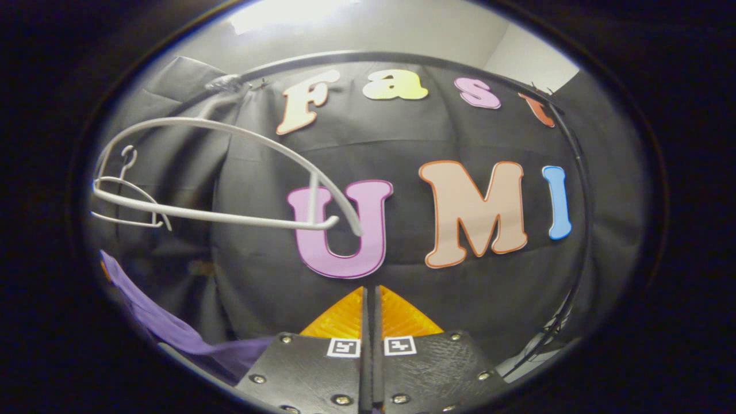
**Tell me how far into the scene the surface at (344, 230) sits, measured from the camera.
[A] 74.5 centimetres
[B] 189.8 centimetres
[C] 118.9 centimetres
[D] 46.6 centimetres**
[D]

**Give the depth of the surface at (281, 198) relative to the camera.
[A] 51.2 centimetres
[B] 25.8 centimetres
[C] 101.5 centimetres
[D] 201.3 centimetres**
[A]

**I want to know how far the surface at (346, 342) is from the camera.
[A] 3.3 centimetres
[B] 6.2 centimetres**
[B]

